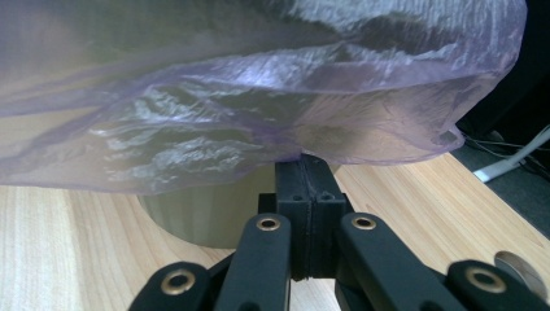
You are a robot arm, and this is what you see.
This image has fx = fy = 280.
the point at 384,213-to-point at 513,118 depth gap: 1240 millimetres
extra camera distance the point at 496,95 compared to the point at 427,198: 1109 millimetres
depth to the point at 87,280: 180 millimetres
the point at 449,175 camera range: 347 millimetres
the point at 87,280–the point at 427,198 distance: 319 millimetres
